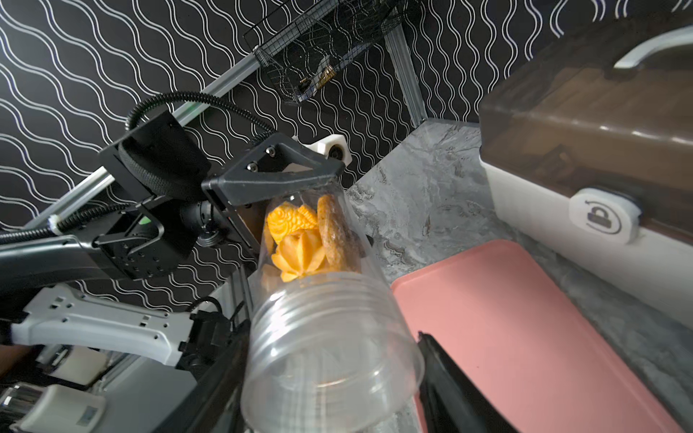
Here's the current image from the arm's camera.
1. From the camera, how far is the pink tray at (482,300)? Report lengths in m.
0.358 m
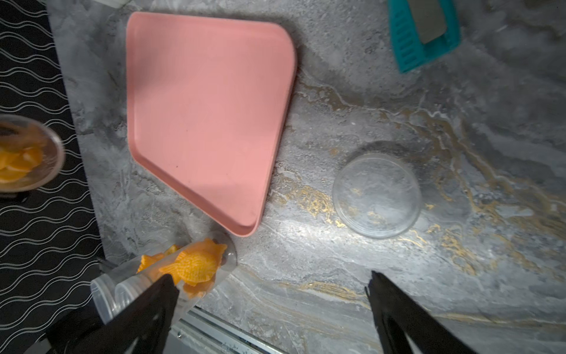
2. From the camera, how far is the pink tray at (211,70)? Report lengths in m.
0.245 m
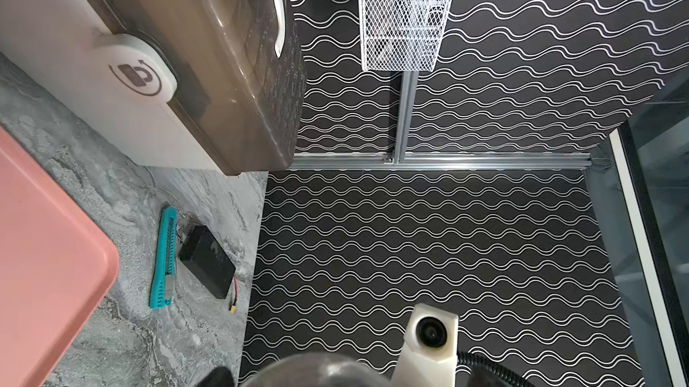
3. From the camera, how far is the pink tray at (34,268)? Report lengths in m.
0.268 m
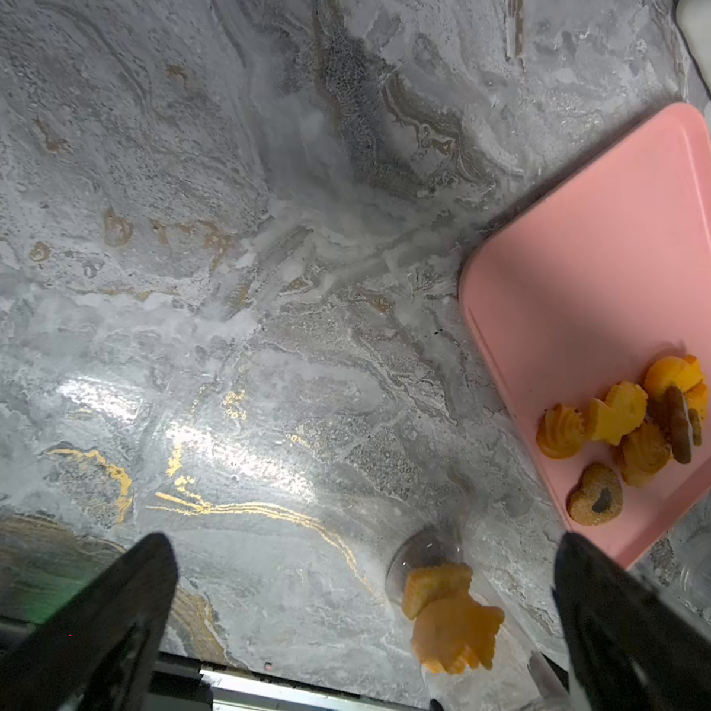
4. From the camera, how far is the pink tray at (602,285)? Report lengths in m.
0.286 m
